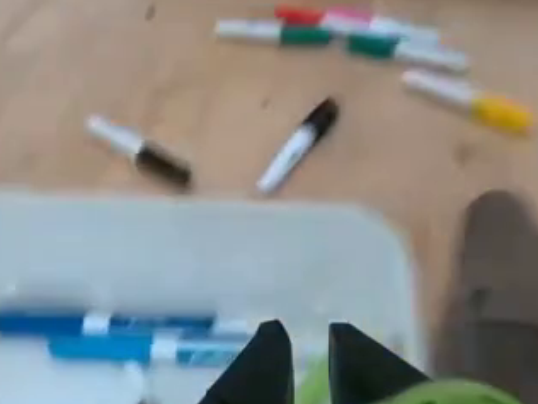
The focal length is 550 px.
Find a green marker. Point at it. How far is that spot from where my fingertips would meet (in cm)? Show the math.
Where the fingertips would meet: at (302, 343), depth ≈ 11.0 cm
Green marker: at (271, 31), depth ≈ 41.0 cm
Forward = object depth − fingertip depth = 41.0 − 11.0 = 30.0 cm
Right of the fingertips ≈ 0.5 cm
Down from the fingertips ≈ -18.0 cm
Total distance = √(forward² + right² + down²) = √(30.0² + 0.5² + (-18.0)²) = 35.0 cm
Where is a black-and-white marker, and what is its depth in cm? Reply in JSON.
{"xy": [150, 157], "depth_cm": 32.6}
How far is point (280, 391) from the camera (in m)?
0.076
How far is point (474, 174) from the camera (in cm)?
32.1
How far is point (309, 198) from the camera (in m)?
0.314
